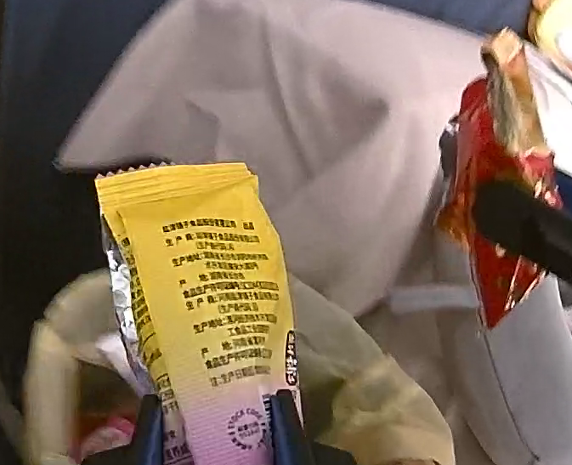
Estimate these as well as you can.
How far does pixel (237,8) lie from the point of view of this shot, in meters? About 0.40 m
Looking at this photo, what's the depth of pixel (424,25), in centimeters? About 51 cm
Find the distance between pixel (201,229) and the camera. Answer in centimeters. About 13 cm
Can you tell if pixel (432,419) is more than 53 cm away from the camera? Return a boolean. False
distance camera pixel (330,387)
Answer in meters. About 0.32 m
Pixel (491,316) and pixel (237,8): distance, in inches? About 13 in
